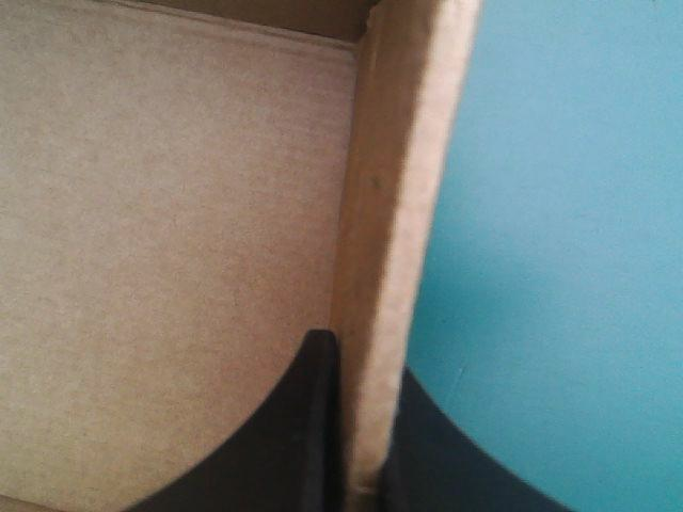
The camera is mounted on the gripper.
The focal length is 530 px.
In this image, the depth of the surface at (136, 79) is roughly 14.7cm.
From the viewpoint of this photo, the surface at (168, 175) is 15.1cm away.
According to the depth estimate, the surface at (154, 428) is 16.1cm from the camera.
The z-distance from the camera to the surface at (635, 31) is 14.6cm.
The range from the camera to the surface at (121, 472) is 16.3cm.
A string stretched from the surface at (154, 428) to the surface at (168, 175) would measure 7.7cm.
